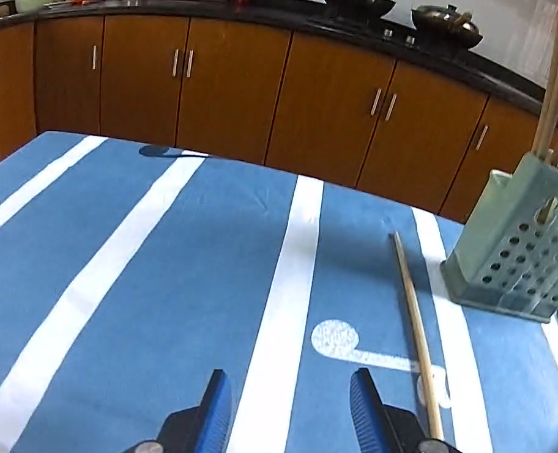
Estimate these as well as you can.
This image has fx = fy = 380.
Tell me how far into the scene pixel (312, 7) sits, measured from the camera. 1.59 m
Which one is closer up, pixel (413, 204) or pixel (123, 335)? Pixel (123, 335)
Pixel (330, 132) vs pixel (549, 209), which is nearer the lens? Pixel (549, 209)
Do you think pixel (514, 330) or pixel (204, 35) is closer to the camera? Pixel (514, 330)
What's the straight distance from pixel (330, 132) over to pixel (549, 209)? 1.21 m
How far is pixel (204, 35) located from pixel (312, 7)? 0.65 m
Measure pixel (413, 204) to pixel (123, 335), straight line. 1.45 m
